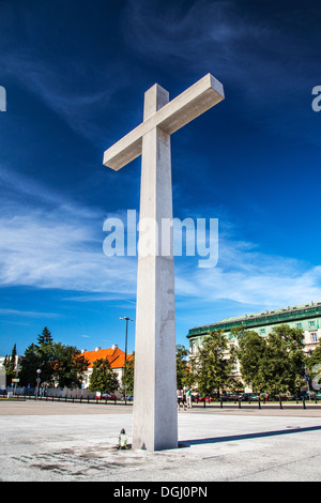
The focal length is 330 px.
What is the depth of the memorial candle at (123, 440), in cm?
653.1
